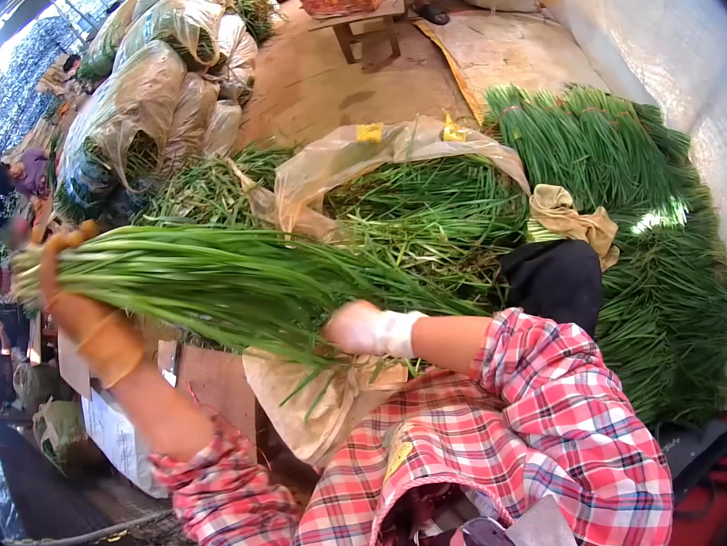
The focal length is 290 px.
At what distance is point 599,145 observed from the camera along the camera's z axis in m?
0.584

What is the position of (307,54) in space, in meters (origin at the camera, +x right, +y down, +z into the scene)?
(-0.281, -1.113, 1.169)

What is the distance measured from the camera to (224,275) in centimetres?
26.1

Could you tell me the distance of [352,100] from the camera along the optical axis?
3.405ft

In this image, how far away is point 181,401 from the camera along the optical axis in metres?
0.215

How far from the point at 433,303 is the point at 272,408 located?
36.8cm

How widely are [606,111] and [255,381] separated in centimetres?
125.2

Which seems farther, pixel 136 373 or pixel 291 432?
pixel 291 432

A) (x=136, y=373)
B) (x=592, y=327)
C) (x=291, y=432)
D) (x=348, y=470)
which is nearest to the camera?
(x=136, y=373)

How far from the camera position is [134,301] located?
18.8cm

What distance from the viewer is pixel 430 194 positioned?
70.3cm

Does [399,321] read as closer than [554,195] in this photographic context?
Yes

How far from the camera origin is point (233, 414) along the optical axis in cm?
57.2

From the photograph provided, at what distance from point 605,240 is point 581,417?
598mm

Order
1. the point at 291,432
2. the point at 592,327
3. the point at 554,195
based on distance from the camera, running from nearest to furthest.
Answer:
1. the point at 592,327
2. the point at 291,432
3. the point at 554,195

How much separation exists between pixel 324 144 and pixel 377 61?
749mm

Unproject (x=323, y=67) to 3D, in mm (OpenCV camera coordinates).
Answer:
(-186, -965, 1123)

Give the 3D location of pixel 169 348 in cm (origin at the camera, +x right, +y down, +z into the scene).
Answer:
(-51.9, 20.3, 64.4)

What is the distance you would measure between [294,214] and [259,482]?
543 mm

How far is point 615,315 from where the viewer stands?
519 mm

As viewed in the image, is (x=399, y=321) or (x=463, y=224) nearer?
(x=399, y=321)

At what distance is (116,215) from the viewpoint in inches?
33.18

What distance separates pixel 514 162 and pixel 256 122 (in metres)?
1.065
